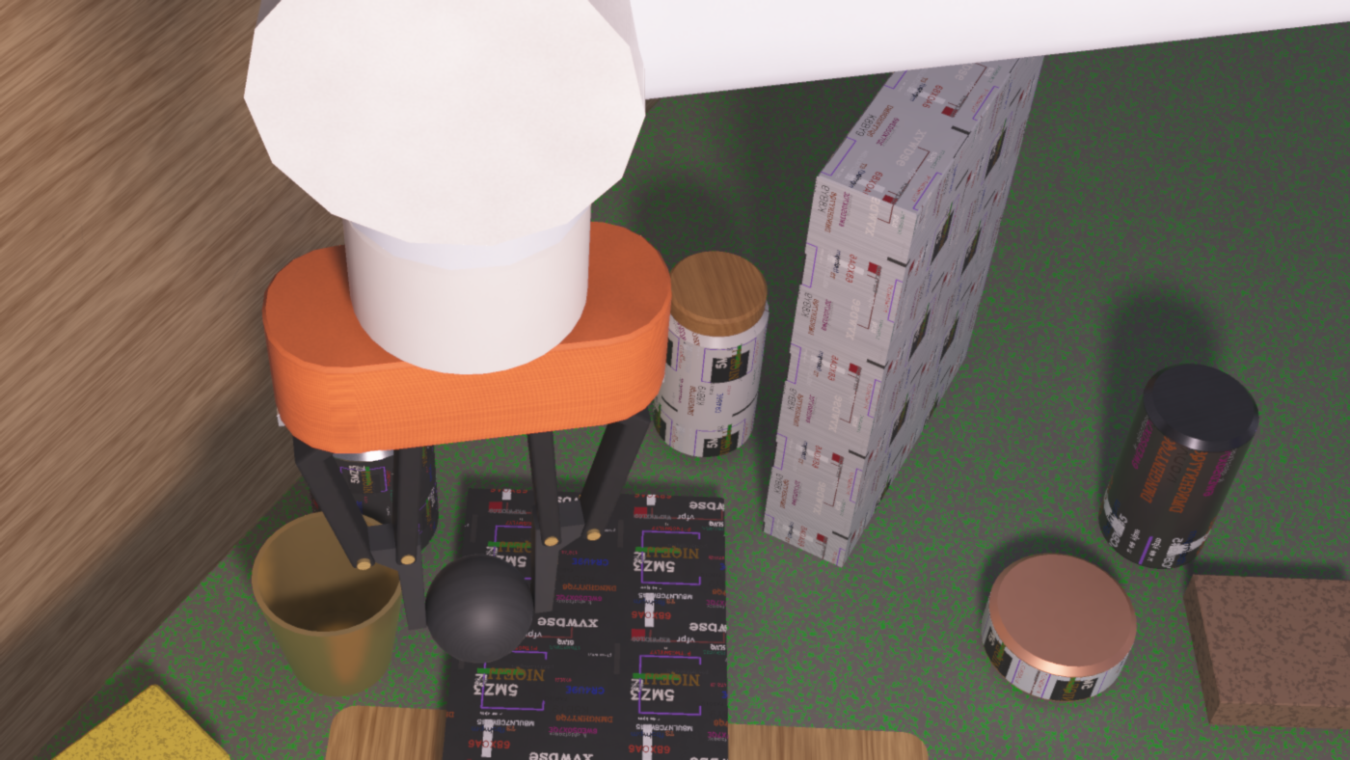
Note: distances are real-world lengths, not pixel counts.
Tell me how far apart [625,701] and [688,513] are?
0.445ft

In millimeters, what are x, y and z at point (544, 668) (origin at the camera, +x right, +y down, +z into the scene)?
(-73, 161, 1040)

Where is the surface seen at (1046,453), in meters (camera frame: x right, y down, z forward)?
(0.237, 0.047, 1.191)

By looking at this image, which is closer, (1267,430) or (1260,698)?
(1260,698)

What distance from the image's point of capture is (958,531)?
1147mm

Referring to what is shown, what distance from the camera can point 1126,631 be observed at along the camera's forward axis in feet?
3.488

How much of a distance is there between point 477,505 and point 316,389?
574 mm

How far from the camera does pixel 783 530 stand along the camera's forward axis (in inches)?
44.37

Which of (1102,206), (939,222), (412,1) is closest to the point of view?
(412,1)

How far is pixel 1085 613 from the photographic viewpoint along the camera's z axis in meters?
1.069

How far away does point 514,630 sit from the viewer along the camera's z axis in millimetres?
674

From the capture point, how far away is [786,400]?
1.043 metres

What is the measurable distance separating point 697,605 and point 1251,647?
0.319 meters

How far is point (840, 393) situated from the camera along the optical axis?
1017mm

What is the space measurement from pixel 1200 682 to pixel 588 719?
0.359 meters

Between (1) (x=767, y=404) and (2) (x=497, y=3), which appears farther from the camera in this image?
(1) (x=767, y=404)

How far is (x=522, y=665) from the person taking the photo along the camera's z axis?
1041mm
